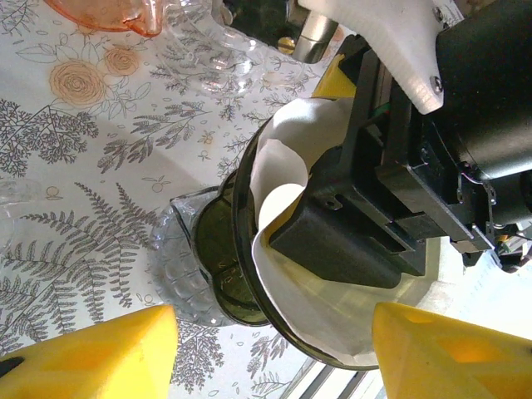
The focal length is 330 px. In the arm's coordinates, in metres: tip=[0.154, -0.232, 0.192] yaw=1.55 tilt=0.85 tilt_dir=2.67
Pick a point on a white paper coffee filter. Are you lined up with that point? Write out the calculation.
White paper coffee filter: at (287, 159)
Where the gripper would land if it went straight down: (171, 306)
Offset right in the picture ≈ 0.005 m
Offset up in the picture ≈ 0.050 m
Picture right, in the arm's axes = (cos(yaw), sin(yaw)) = (cos(1.55), sin(1.55)) = (0.021, 1.000)
Picture up, in the arm's axes = (-sin(yaw), cos(yaw)) = (-1.000, 0.021)
Move = offset right · picture right + offset up · picture up = 0.005 · (0.021, 1.000) + 0.050 · (-1.000, 0.021) = (-0.050, 0.006) m
Target = tip + move = (0.154, -0.232) + (-0.050, 0.006) = (0.104, -0.226) m
Length of the move = √((-0.050)² + 0.006²) = 0.050 m
Lined up (within 0.02 m)? 0.050 ≥ 0.02, so no
